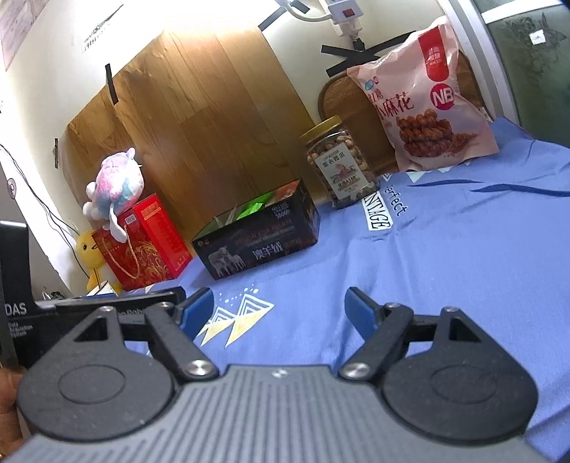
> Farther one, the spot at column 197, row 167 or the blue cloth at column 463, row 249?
It's the spot at column 197, row 167.
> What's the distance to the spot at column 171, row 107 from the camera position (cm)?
53.8 centimeters or so.
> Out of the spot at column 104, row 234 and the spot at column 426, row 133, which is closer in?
Going with the spot at column 426, row 133.
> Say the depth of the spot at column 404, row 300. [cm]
Estimated at 21.2 centimeters.
